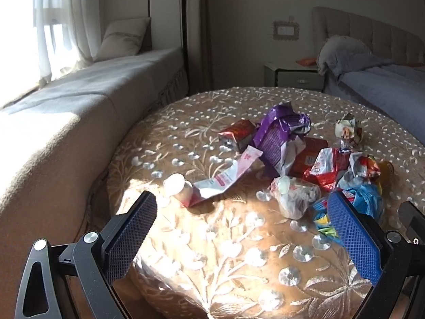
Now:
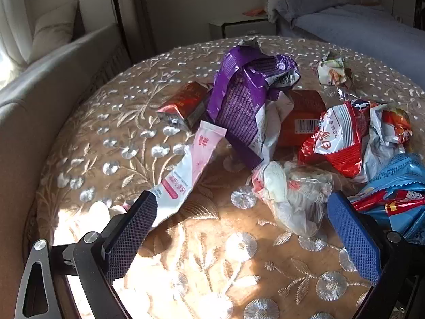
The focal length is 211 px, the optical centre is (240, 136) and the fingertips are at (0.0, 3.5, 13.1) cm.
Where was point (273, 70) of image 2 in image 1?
[296, 123]
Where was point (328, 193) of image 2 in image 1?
[312, 197]
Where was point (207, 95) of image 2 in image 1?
[255, 130]
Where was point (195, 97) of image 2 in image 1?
[246, 130]
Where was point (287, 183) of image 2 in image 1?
[289, 186]
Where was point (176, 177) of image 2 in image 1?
[225, 175]
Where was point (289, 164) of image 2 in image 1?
[295, 178]
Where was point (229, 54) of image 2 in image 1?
[273, 108]
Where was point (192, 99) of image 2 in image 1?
[244, 131]
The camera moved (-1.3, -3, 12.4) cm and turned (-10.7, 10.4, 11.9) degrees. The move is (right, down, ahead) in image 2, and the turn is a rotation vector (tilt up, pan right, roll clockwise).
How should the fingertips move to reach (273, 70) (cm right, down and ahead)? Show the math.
Same point in image 1: (296, 123)
Lens distortion: small
Corrected for the turn = (296, 123) rotated by (10.7, -10.4, -11.9) degrees = (250, 76)
Disparity in x = 250 - 273 = -23 px
Pixels from centre = 250 - 240 = 10 px
Depth = (focal length * move right - pixels from centre * move ahead) / disparity = (211 * (-1.3) - 10 * 12.4) / (-23) = (-274.3 - 124) / (-23) = -398.3 / (-23) = 17.3 cm
Right of the camera ≈ 2.8 cm
Down from the camera ≈ -5.7 cm
Offset = (right, down, depth) - fingertips = (2.8, -5.7, 17.3) - (0.0, 3.5, 13.1) = (2.8, -9.2, 4.2) cm
Would closing now pinch that exact spot? no
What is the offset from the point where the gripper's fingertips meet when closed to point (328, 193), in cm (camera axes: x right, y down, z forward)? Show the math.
Same point in image 1: (312, 197)
Lens distortion: noticeable, but triangulation still works here
Corrected for the turn = (312, 197) rotated by (10.7, -10.4, -11.9) degrees = (276, 143)
Disparity in x = 276 - 328 = -52 px
Pixels from centre = 276 - 240 = 36 px
Depth = (focal length * move right - pixels from centre * move ahead) / disparity = (211 * (-1.3) - 36 * 12.4) / (-52) = (-274.3 - 446.4) / (-52) = -720.7 / (-52) = 13.9 cm
Right of the camera ≈ 6.3 cm
Down from the camera ≈ 4.1 cm
Offset = (right, down, depth) - fingertips = (6.3, 4.1, 13.9) - (0.0, 3.5, 13.1) = (6.3, 0.6, 0.8) cm
Would closing now pinch that exact spot? no
